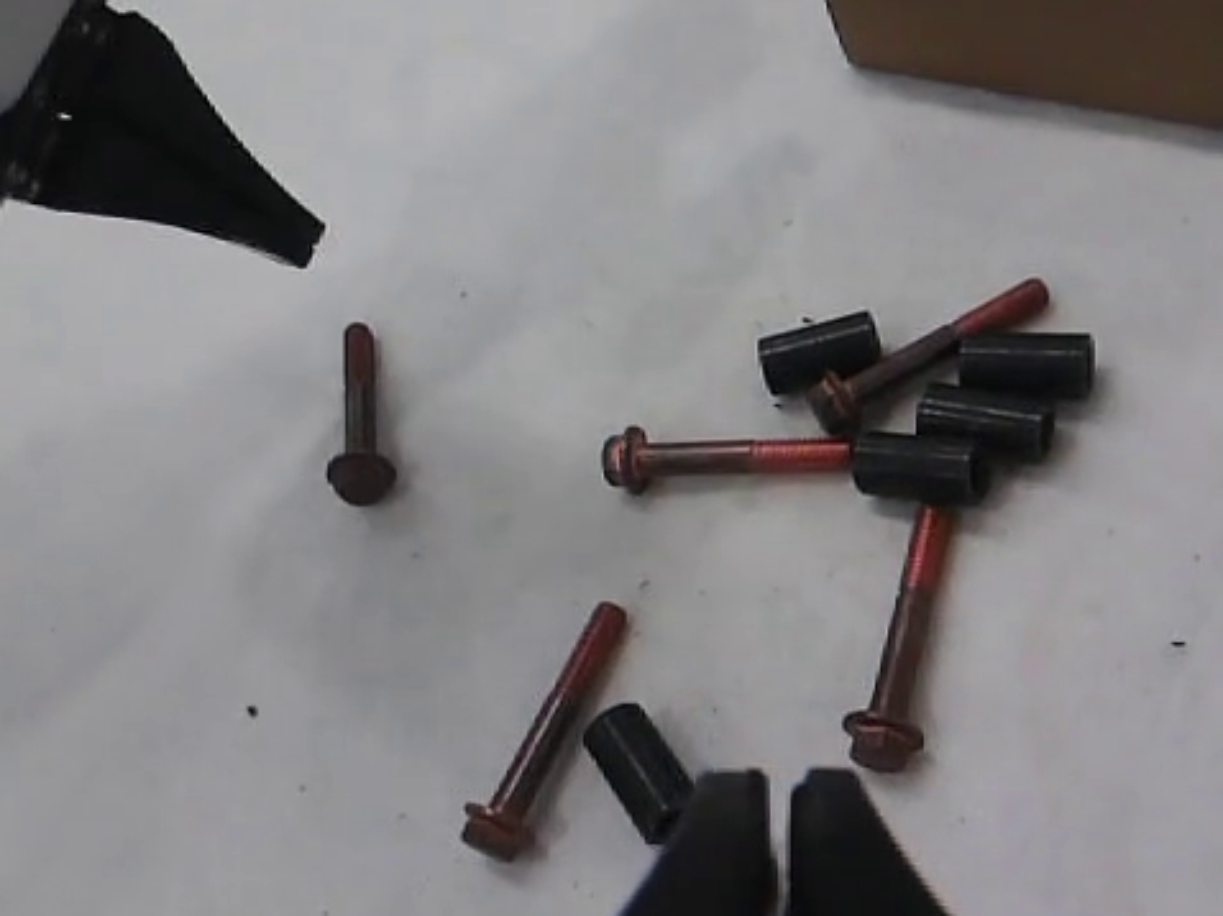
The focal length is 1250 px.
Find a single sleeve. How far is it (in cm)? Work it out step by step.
Pixel: (635, 771)
Endpoints: (611, 791), (671, 751)
Apparent span = √((671 - 611)² + (791 - 751)²) = 72 px
Physical span ≈ 1.8 cm
Distance from the camera = focal length · physical span / apparent span = 1250 · 1.8 / 72 = 31.2 cm
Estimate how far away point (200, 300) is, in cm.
46.6
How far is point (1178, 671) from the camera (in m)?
0.297
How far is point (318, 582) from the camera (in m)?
0.388
